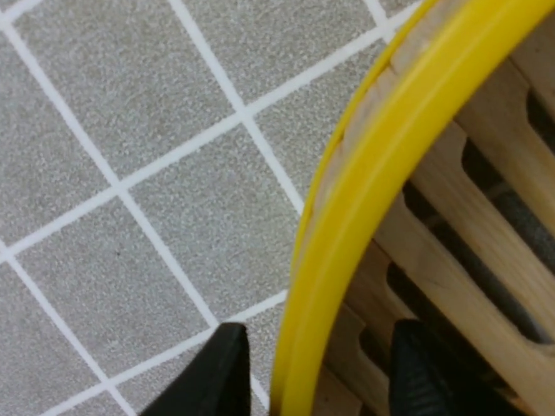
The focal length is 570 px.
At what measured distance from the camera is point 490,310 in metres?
0.117

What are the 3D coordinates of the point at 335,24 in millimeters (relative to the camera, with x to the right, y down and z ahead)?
(12, -38, 117)

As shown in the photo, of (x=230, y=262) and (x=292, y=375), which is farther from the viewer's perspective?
(x=230, y=262)

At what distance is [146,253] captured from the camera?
0.140 meters

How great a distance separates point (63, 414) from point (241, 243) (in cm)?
7.5

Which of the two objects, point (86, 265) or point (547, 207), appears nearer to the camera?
point (547, 207)

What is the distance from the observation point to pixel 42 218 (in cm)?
13.7

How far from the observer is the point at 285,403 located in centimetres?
7.9

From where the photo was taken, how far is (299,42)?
11.9 centimetres

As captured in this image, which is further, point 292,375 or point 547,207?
point 547,207

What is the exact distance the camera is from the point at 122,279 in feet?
0.469

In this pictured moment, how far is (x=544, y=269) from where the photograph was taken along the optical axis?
115mm

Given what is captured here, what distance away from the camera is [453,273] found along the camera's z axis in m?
0.115

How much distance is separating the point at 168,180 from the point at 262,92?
3.0cm

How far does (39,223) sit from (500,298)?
108mm

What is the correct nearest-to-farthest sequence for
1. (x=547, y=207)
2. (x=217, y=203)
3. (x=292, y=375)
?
(x=292, y=375) < (x=547, y=207) < (x=217, y=203)

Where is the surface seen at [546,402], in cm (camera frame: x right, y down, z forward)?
(5.9, 4.3, 12.4)

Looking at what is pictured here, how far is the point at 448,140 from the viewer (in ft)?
0.350

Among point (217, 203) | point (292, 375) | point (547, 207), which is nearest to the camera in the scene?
point (292, 375)

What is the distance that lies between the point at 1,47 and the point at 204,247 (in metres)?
0.062

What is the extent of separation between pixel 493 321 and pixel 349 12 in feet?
0.233

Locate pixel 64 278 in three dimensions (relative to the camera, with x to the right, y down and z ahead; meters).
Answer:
(-0.053, 0.018, 0.144)

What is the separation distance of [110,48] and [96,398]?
0.095m
